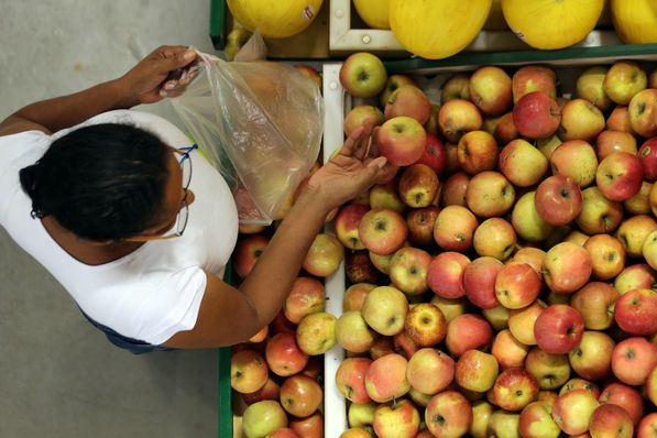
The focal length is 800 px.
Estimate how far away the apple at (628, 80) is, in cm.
216.0
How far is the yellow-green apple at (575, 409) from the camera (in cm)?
189.7
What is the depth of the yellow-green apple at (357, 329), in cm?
215.8
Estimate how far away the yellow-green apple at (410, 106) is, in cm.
220.1
